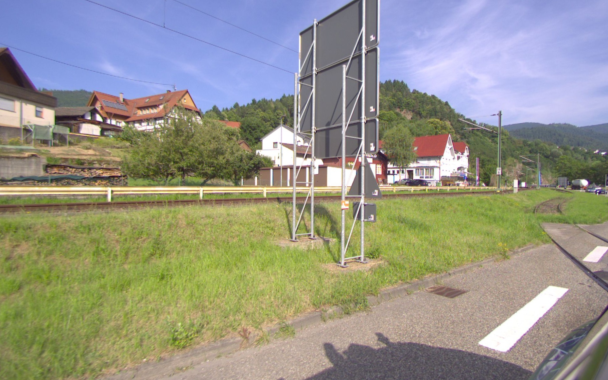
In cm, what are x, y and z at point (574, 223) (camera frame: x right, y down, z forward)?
(1202, 144, 1448)

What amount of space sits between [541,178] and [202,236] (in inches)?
3225

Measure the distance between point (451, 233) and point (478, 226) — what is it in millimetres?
1840

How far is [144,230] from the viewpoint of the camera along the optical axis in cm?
549

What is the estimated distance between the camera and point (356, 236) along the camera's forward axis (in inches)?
295

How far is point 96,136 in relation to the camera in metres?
41.1

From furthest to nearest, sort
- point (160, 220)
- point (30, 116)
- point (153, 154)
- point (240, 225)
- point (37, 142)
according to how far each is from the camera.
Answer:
point (30, 116) → point (37, 142) → point (153, 154) → point (240, 225) → point (160, 220)

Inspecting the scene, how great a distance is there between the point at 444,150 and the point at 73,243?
7449 centimetres

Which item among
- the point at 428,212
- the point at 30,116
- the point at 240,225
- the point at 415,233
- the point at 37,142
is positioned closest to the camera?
the point at 240,225

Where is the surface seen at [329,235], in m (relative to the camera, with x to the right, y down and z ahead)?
(0.57, 0.98, 7.27)

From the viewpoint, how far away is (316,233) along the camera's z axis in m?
7.08

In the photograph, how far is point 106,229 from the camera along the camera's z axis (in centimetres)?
525

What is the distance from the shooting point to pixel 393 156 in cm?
6001

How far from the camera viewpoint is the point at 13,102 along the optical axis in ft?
127

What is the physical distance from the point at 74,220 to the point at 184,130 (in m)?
20.1

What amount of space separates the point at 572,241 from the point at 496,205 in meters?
10.1

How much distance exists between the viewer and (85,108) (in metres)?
50.6

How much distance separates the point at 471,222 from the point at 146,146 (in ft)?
71.5

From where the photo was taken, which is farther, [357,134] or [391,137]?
[391,137]

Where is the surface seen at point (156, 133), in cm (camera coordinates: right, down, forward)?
(-1108, -412, 2437)

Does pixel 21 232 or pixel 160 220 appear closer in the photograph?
pixel 21 232

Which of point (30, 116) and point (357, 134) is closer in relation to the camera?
point (357, 134)

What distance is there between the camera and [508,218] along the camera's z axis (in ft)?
46.5
